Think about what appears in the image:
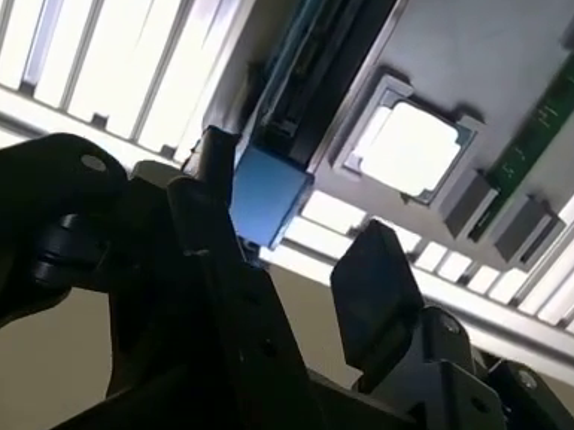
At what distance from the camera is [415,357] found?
4.26 inches

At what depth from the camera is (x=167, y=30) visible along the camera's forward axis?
0.990 feet

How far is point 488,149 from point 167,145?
0.577 feet

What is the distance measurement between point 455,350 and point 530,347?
325mm

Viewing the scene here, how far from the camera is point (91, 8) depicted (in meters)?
0.297

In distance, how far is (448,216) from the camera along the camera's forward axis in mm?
340

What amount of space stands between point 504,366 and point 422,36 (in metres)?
0.213

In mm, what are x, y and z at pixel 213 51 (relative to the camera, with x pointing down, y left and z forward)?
(-85, 38, 307)

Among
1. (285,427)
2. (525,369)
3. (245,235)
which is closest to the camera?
(285,427)

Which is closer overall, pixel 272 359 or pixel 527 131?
pixel 272 359

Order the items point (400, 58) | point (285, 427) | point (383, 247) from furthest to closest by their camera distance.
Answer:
point (400, 58) → point (383, 247) → point (285, 427)

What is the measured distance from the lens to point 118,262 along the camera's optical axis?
0.340 feet

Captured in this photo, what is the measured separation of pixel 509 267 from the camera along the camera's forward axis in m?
0.360

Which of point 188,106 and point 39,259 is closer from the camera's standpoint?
point 39,259

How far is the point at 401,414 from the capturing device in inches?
3.64

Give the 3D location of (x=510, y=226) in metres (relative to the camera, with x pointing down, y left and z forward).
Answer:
(0.007, -0.126, 0.336)

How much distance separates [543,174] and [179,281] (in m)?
0.282

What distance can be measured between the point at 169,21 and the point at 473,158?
17.6 centimetres

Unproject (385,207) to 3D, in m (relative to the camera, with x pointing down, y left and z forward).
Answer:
(-0.004, -0.056, 0.341)

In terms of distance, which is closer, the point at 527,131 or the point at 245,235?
the point at 245,235

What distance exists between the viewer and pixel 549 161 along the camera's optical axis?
1.057 feet

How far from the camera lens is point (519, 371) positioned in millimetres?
113

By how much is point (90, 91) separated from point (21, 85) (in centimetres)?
3.8
